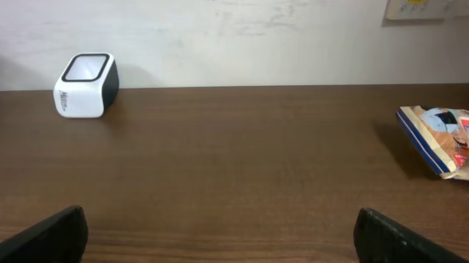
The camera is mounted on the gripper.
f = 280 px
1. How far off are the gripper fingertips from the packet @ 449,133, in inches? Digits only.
15.3
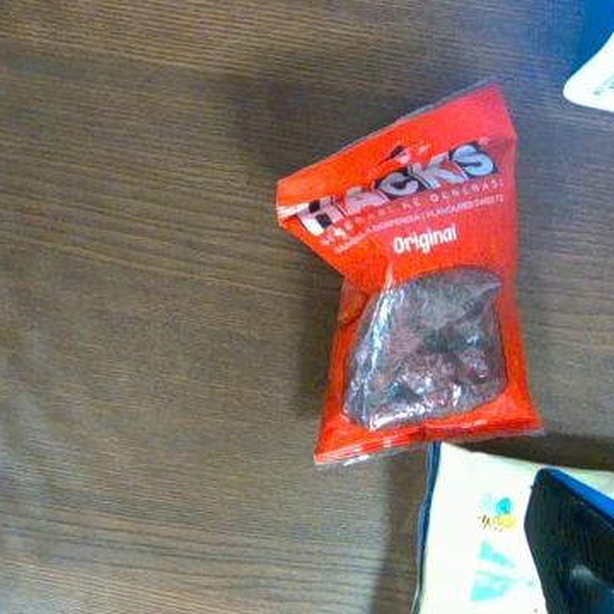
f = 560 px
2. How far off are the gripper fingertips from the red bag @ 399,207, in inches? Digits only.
6.2
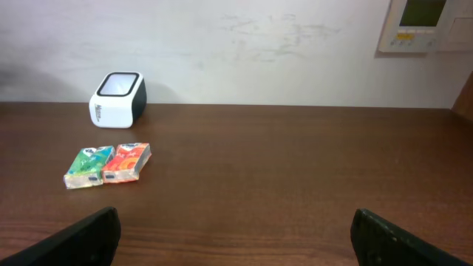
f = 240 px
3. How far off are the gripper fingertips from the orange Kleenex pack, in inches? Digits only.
12.0
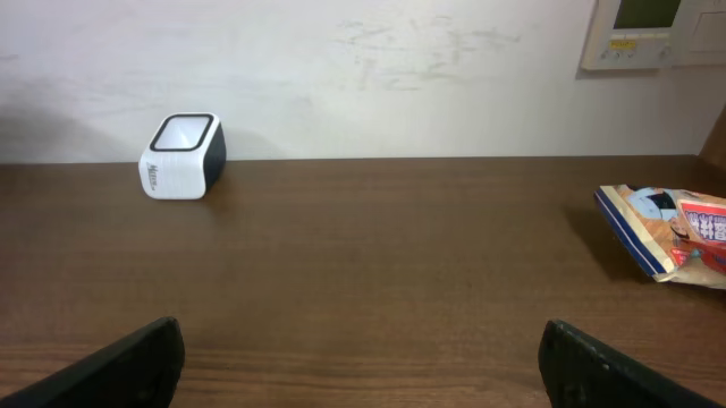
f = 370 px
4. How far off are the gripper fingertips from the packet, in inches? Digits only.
15.2
